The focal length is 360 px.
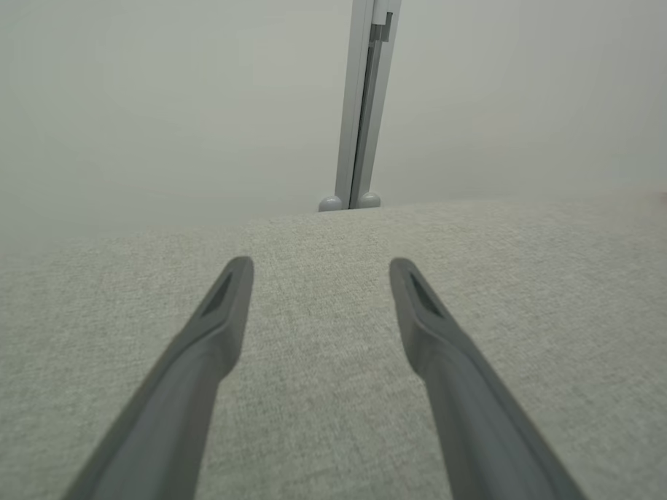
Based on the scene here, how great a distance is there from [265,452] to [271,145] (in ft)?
1.513

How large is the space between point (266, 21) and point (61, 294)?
398mm

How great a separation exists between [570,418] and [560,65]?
661mm

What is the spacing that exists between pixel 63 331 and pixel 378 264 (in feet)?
0.512

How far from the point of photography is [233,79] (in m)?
0.452

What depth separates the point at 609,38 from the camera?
582 mm

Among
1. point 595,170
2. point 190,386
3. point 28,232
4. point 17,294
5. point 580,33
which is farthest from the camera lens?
point 595,170

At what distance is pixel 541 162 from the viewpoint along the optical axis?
0.691m

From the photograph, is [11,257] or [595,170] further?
[595,170]

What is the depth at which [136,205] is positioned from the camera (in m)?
0.502

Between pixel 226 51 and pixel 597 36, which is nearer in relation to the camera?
pixel 226 51

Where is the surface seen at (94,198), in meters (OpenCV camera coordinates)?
(-0.326, -0.071, 0.481)

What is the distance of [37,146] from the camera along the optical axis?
0.427 meters

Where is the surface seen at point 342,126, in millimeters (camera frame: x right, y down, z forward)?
(14, -186, 531)

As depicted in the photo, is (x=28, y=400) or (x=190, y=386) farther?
(x=28, y=400)

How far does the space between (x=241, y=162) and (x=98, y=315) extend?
386mm

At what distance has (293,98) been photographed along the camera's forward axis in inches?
19.19

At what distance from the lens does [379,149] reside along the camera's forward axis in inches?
22.69

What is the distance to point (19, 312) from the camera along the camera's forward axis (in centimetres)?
16.1

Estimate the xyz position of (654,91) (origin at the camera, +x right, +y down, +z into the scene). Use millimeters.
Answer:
(632, -312, 673)

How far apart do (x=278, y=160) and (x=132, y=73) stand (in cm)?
20.9

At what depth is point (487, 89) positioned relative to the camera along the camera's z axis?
57.1 cm

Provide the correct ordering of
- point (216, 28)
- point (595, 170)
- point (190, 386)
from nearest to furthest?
1. point (190, 386)
2. point (216, 28)
3. point (595, 170)
